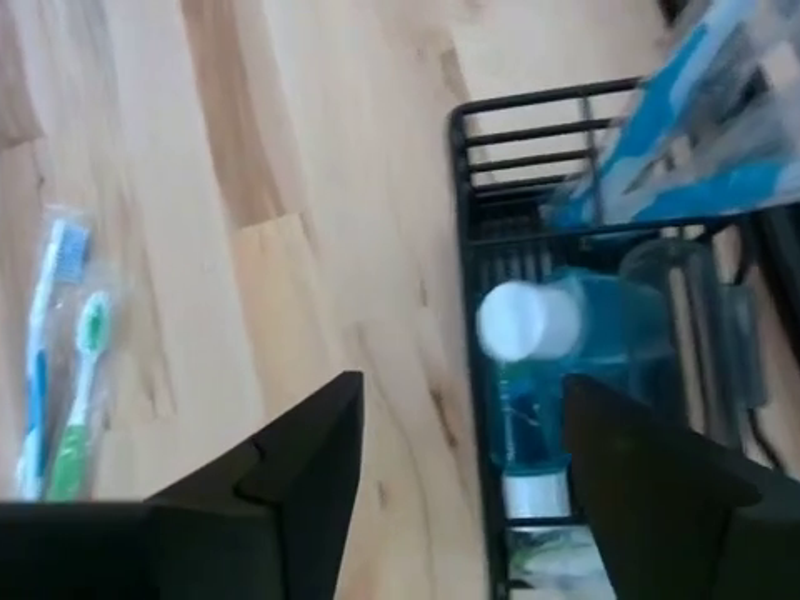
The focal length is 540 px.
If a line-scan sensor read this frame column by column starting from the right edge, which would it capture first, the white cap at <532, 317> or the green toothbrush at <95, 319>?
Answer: the white cap
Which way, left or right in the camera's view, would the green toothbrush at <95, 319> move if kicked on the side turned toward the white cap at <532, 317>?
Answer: left
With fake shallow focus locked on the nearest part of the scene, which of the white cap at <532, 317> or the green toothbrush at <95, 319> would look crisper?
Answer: the white cap
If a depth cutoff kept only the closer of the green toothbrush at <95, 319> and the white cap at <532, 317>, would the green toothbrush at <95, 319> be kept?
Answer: no
